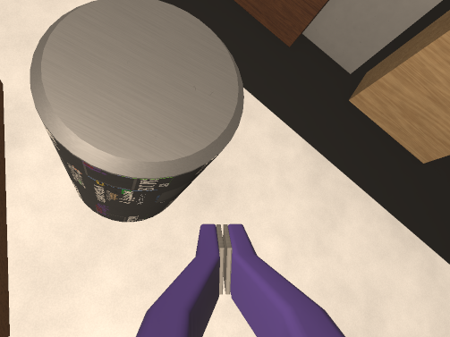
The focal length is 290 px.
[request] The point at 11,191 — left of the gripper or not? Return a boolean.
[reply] true
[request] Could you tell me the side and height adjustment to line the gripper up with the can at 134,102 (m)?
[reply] 0.030 meters left; 0.057 meters up
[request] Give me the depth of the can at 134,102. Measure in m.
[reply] roughly 0.092 meters
